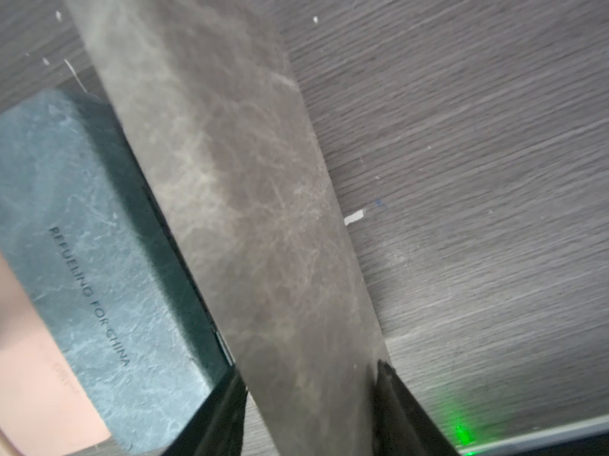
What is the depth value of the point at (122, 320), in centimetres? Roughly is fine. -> 12cm.
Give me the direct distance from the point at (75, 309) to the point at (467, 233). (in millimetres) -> 188mm.
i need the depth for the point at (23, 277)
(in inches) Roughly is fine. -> 5in.
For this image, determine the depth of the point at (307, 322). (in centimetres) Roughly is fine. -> 7cm.
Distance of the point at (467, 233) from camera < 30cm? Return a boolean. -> True
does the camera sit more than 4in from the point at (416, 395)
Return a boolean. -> True
